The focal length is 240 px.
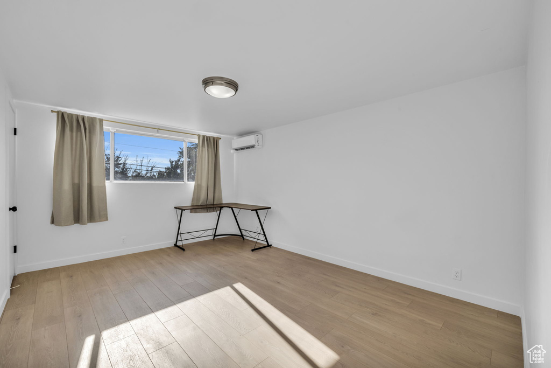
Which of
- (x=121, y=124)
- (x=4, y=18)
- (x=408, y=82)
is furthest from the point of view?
(x=121, y=124)

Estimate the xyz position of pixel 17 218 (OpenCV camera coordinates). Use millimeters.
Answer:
(-3250, 434, 2982)

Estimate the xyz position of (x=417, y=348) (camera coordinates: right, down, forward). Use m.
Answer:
(1.02, 1.18, 1.70)

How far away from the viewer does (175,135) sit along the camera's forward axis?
4398 millimetres

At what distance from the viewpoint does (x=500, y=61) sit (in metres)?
2.01

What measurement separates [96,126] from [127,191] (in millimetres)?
1059

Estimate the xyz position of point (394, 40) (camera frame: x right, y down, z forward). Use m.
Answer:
(0.87, -1.05, 1.73)

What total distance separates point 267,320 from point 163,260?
225 cm

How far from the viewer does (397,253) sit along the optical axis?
284 cm

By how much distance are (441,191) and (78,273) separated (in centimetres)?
443

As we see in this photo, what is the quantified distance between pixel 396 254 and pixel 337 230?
834 millimetres

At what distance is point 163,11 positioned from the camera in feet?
4.72

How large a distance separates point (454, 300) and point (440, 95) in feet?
6.93

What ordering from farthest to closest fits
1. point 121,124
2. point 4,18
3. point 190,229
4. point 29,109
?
point 190,229 → point 121,124 → point 29,109 → point 4,18

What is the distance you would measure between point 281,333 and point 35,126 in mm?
3911

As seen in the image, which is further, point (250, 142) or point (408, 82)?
point (250, 142)

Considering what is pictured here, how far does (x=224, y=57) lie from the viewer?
6.44 feet

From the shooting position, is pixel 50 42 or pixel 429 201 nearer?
pixel 50 42

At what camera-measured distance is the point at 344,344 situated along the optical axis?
176cm

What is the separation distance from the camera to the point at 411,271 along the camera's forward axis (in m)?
2.74

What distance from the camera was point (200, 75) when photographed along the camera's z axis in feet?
7.43

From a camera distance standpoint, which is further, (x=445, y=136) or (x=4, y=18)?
(x=445, y=136)

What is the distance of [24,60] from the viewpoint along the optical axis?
6.43 ft
